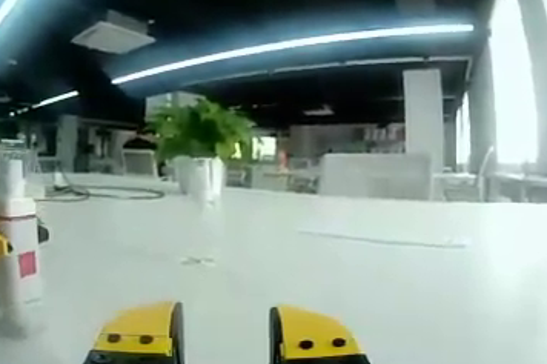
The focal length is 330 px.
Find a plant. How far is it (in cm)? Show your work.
Position in the image: (203, 129)
Endpoints: (152, 129), (251, 129)
Apparent size = 251 - 152 = 99 px
True size: about 31.3 cm
Depth = focal length * true size / apparent size = 330 * 31.3 / 99 = 104.3 cm
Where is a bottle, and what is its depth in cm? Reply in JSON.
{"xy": [19, 287], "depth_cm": 15.4}
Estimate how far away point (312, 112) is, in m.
5.41
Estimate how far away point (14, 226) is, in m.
0.16
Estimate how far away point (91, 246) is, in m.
0.39
